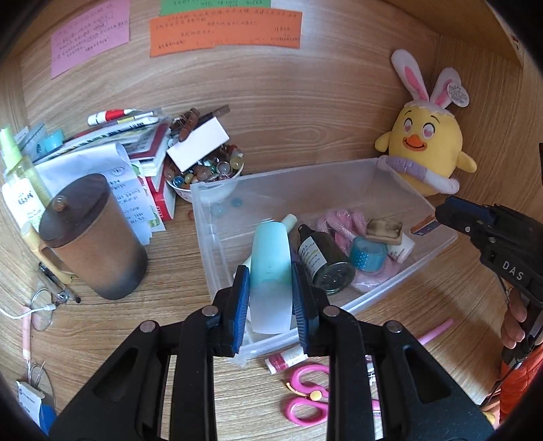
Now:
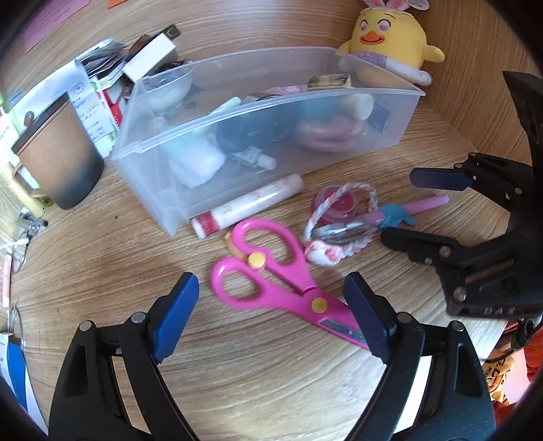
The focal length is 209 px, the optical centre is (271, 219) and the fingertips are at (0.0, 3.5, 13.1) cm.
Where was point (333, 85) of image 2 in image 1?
[388, 237]
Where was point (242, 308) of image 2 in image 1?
[305, 425]
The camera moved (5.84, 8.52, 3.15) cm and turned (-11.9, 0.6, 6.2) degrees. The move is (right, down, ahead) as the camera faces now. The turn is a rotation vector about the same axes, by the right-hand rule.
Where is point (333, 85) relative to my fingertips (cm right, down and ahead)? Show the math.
In image 1: (388, 237)
Lens distortion: too large to triangulate
Depth ≈ 15.0 cm
Right of the camera ≈ 5.4 cm
Down from the camera ≈ -11.7 cm
Offset = (right, down, depth) - fingertips = (5.4, -11.7, 15.0) - (0.0, 3.5, 13.1) = (5.4, -15.2, 1.9) cm
Between the fingers? no
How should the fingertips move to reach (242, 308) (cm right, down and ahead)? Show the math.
In image 1: (305, 425)
Lens distortion: too large to triangulate
Depth ≈ 11.2 cm
Right of the camera ≈ -1.7 cm
Down from the camera ≈ 5.1 cm
Offset = (right, down, depth) - fingertips = (-1.7, 5.1, 11.2) - (0.0, 3.5, 13.1) = (-1.7, 1.6, -1.9) cm
Between the fingers? maybe
